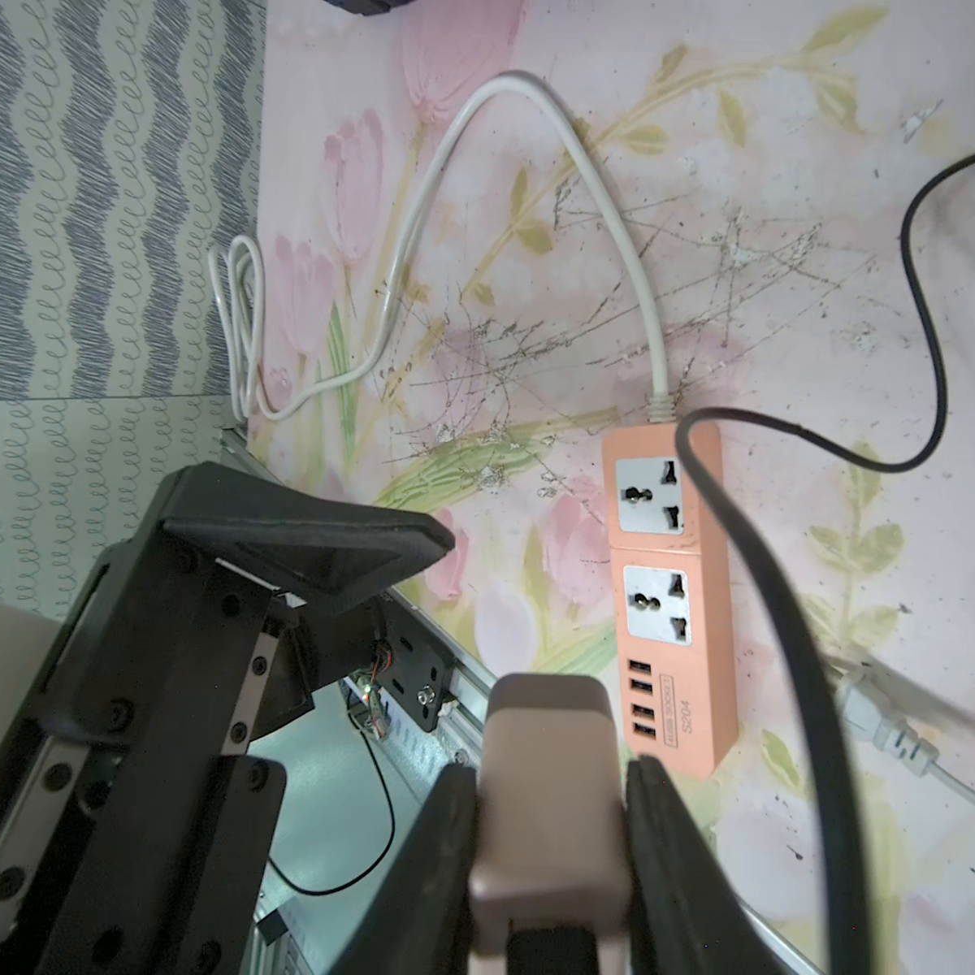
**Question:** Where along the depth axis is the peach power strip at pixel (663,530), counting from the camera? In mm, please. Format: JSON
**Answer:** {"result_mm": 257}

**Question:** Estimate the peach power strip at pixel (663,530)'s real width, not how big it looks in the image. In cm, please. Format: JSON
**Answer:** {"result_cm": 5.5}

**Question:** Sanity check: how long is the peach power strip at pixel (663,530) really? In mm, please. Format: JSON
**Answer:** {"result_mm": 158}

